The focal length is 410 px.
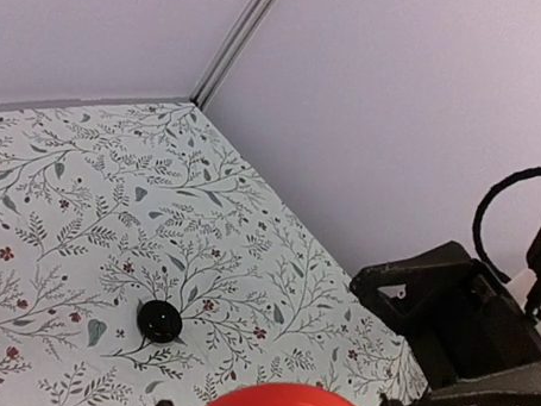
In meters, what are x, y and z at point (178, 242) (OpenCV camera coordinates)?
(-0.121, 0.051, 0.524)

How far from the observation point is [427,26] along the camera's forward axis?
60.5cm

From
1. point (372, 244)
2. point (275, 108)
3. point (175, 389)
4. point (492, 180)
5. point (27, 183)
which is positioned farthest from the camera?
point (275, 108)

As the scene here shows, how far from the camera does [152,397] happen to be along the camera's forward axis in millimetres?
353

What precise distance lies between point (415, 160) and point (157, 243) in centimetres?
44.0

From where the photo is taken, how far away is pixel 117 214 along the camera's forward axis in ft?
1.62

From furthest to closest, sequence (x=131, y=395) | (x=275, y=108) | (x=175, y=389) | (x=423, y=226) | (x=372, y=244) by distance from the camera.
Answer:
(x=275, y=108), (x=372, y=244), (x=423, y=226), (x=175, y=389), (x=131, y=395)

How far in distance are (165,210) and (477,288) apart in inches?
16.99

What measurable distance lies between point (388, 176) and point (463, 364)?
20.33 inches

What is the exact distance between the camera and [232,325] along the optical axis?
0.48 metres

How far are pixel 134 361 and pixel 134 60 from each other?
505 millimetres

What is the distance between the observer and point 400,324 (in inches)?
8.88

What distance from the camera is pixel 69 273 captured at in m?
0.39

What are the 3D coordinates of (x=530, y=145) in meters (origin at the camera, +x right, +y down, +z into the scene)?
(0.412, -0.093, 0.549)

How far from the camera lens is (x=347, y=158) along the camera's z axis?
72.8 cm

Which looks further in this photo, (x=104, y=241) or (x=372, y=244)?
(x=372, y=244)

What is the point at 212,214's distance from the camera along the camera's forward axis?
0.61 m

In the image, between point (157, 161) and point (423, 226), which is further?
point (423, 226)

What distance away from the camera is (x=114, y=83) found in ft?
2.16

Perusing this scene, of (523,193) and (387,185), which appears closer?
(523,193)

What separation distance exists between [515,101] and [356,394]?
506 mm

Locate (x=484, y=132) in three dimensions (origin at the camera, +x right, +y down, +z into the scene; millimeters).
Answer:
(345, -115, 588)

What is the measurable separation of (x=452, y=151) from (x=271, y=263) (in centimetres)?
34.7
